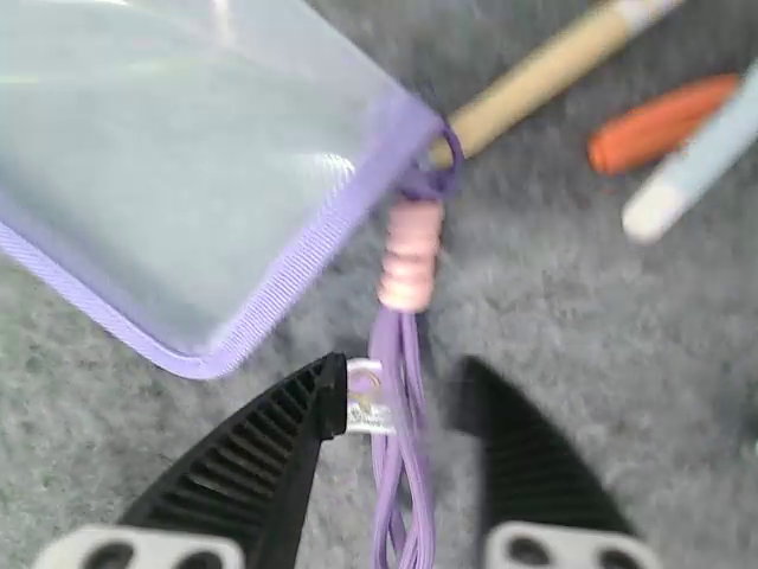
Q1. Determine the physical width of the pink bead.
A1. Edge to edge, the pink bead spans 0.6 in.

Q2. Depth reading at the pink bead?
A2. The pink bead appears at a camera distance of 6.6 in.

Q3. What would a ruler say the pink bead is, lengthwise?
A3. In real life, the pink bead is about 1.4 in long.

